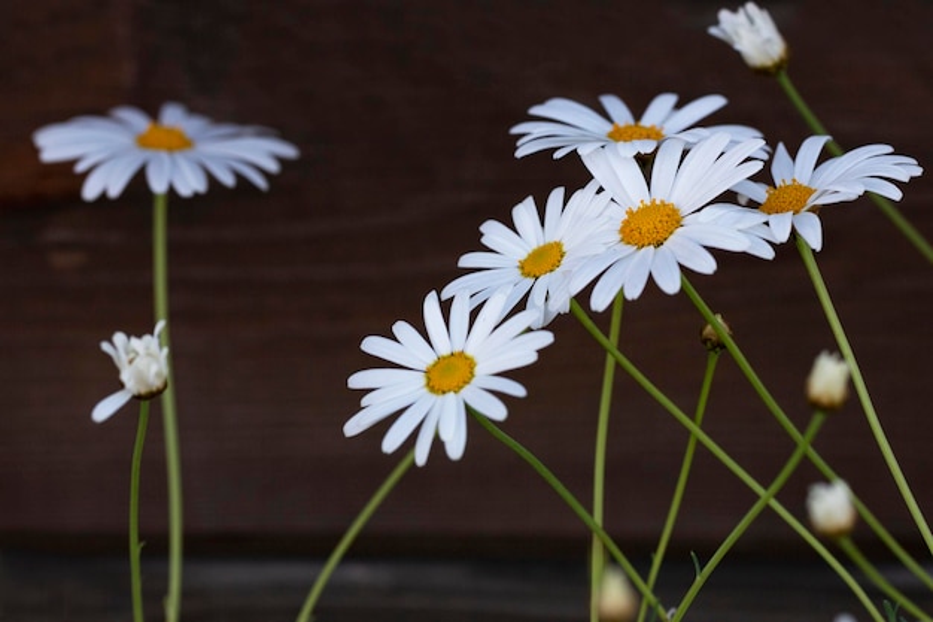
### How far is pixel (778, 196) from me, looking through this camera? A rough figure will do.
37 centimeters.

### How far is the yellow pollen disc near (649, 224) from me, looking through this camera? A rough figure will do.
36 centimeters.

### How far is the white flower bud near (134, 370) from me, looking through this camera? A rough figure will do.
37 centimeters.

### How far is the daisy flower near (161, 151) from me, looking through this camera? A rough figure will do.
50 centimeters.

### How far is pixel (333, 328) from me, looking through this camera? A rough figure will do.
56 centimeters.

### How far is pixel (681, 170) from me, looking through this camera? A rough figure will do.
37 centimeters.

